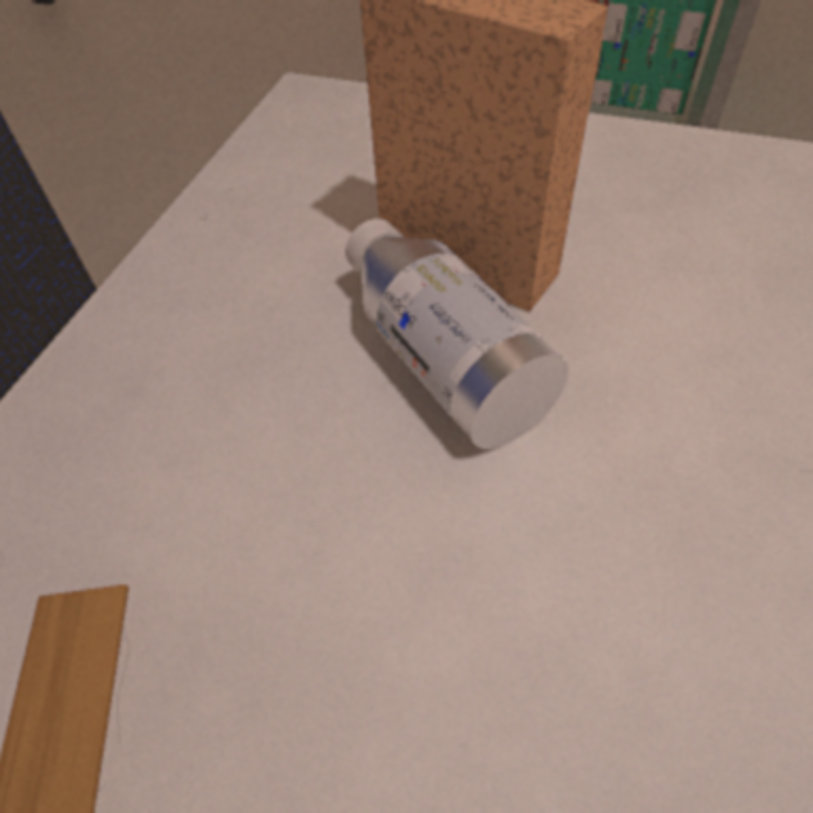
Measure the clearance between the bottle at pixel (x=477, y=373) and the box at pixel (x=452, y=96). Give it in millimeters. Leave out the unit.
10
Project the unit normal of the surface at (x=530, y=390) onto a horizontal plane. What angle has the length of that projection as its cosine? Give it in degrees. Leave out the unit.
0
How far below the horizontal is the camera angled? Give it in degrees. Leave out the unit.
52
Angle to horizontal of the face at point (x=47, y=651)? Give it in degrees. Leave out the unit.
0
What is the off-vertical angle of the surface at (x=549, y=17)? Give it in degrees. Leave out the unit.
90
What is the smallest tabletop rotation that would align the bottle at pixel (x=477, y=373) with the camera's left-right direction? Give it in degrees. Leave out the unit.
58
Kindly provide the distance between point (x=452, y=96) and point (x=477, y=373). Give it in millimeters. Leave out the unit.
125
